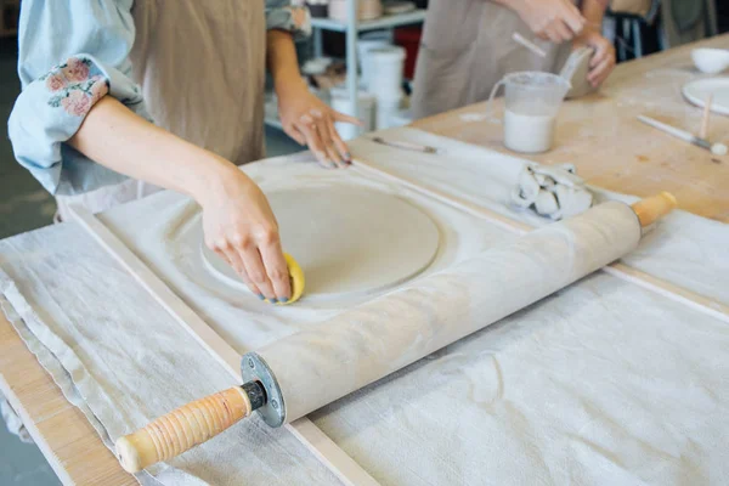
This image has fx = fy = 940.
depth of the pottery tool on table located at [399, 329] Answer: About 0.909 metres
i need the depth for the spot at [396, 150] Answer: About 1.438 metres
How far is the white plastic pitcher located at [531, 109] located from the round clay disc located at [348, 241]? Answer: About 0.470 metres
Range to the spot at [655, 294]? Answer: About 1.041 metres
